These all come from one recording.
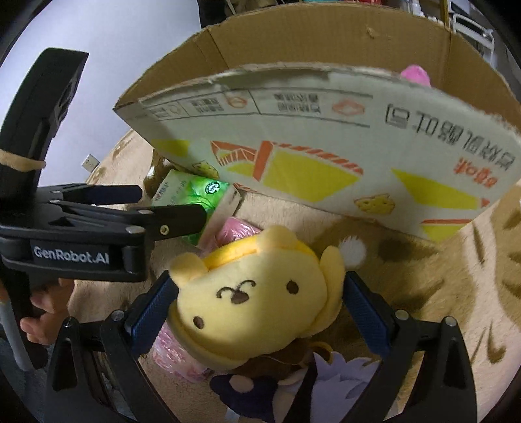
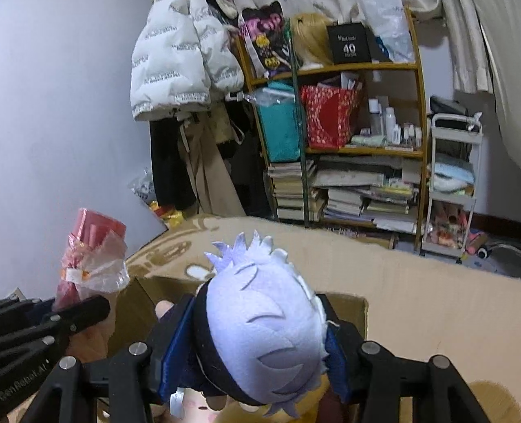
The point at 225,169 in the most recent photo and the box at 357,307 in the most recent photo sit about 101.9cm from each other.
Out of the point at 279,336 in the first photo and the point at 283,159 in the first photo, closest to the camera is the point at 279,336 in the first photo.
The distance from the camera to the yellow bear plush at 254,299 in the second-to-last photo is 8.2cm.
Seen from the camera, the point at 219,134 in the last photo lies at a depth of 110.0cm.
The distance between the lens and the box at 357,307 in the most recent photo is 17.6cm.
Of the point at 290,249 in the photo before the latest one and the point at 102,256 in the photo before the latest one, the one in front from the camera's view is the point at 102,256 in the photo before the latest one.
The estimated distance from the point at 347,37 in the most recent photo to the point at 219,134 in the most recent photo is 68.9cm.
